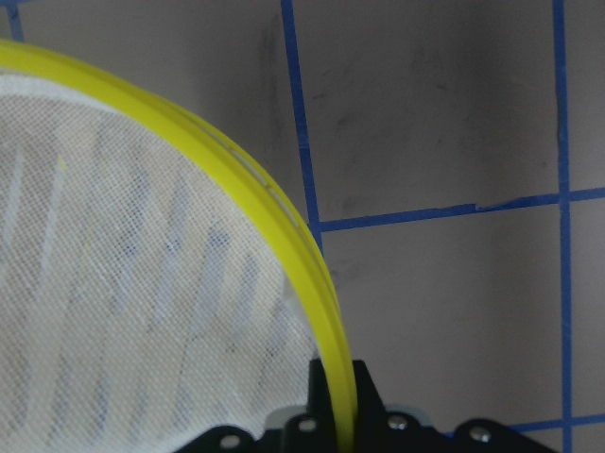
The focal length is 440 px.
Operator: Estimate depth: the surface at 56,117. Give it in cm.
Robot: 14.9 centimeters
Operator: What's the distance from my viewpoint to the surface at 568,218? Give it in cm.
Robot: 41.4 centimeters
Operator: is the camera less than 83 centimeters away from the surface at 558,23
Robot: yep
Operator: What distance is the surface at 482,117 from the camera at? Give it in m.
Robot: 0.397 meters
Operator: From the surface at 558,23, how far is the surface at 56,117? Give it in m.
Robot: 0.409 meters
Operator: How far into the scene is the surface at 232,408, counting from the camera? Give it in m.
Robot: 0.164 meters
